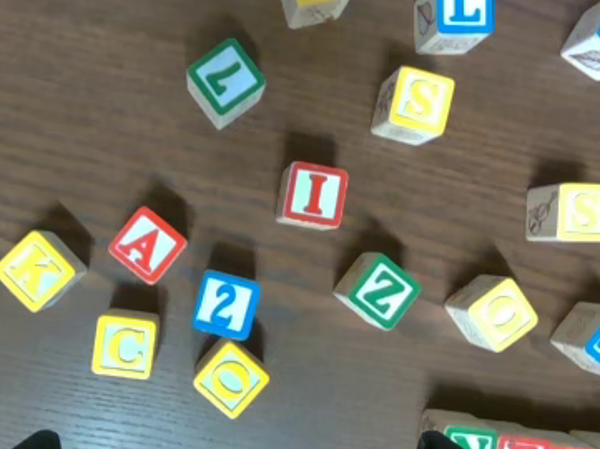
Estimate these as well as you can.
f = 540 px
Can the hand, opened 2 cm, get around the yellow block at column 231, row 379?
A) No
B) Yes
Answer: A)
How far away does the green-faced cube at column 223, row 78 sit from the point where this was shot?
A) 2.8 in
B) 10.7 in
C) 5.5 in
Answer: B)
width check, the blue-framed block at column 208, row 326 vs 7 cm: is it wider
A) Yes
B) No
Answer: B)
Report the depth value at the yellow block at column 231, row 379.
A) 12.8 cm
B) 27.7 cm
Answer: B)
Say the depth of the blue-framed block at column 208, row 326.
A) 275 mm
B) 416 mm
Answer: A)
